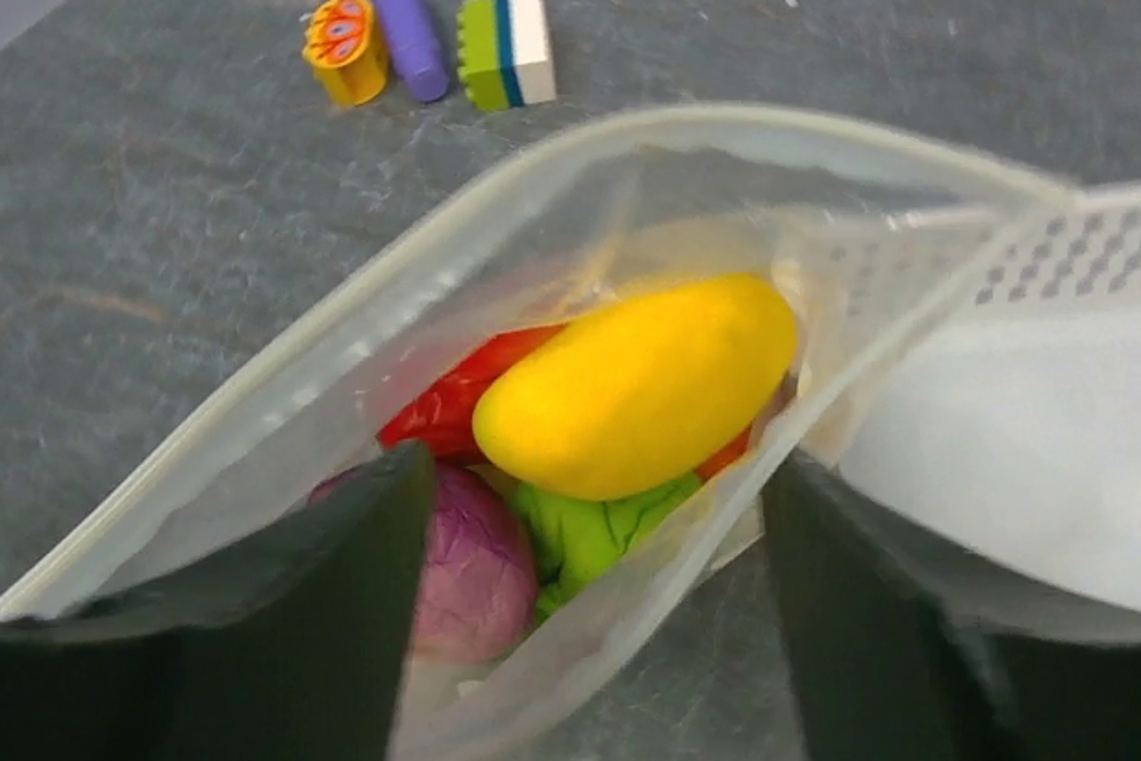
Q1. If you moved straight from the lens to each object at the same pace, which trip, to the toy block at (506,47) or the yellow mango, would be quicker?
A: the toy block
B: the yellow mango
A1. B

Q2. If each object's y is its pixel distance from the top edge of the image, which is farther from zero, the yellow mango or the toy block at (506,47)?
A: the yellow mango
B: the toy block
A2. A

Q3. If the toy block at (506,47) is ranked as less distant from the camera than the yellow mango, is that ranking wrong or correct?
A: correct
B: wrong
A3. B

